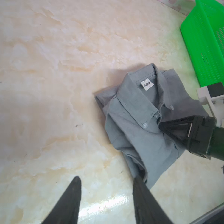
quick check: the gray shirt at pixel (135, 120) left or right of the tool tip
Right
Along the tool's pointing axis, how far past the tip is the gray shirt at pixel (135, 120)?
18 cm
